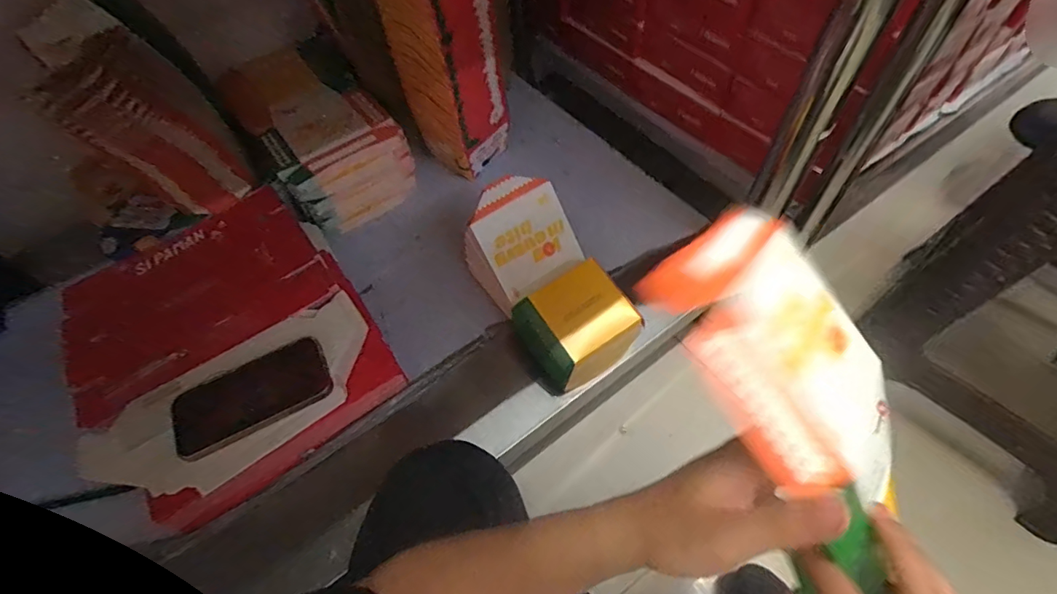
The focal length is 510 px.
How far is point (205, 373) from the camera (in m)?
0.576
